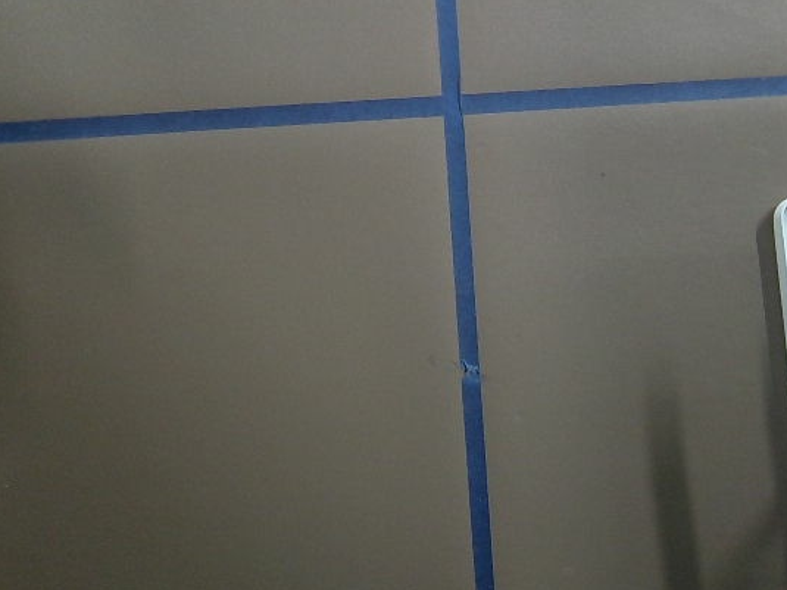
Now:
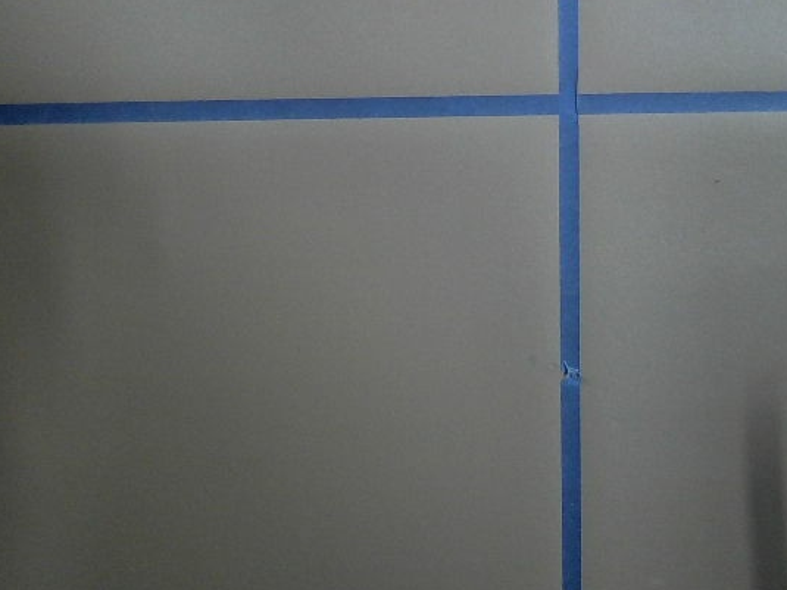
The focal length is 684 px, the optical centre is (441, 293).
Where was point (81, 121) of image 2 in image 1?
out of view
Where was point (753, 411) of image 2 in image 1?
[652, 398]
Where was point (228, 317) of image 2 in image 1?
[123, 333]
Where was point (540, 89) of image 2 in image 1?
[423, 91]
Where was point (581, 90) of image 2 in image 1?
[464, 90]
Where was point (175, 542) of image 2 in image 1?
[84, 561]
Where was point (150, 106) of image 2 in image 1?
[31, 125]
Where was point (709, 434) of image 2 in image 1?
[610, 424]
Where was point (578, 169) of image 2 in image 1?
[466, 169]
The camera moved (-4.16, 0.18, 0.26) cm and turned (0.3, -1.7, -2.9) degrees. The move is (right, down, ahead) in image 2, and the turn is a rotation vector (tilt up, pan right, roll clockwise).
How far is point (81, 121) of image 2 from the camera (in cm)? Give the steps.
Match in image 1: out of view, so can't triangulate
Estimated depth ~ 33.1 cm
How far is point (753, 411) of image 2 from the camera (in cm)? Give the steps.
Match in image 1: (652, 398)
Lens distortion: small
Without the rotation = (652, 398) rotated by (-0.3, 1.7, 2.9) degrees = (669, 414)
Parallax in x = 669 - 753 = -84 px
Pixels from centre = 669 - 441 = 228 px
Depth = (focal length * move right - pixels from centre * move ahead) / parallax = (684 * (-4.16) - 228 * 0.26) / (-84) = (-2845.44 - 59.28) / (-84) = -2904.72 / (-84) = 34.6 cm
